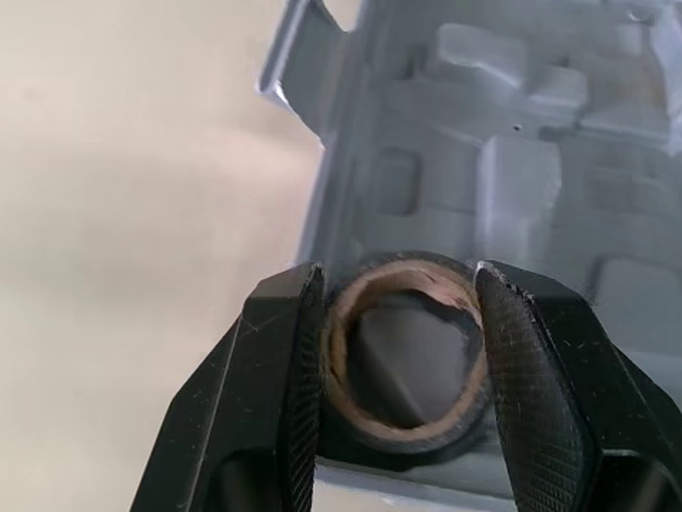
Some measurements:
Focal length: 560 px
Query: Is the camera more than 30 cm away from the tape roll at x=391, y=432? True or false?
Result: false
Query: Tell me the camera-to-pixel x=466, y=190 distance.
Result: 15.1 cm
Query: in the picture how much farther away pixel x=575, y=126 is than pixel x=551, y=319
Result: 9.5 cm
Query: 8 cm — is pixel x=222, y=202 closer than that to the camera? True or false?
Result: false
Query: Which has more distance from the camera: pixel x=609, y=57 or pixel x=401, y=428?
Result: pixel x=609, y=57
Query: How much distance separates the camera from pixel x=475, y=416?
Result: 11.3 cm
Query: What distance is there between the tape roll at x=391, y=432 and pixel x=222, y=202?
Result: 7.7 cm
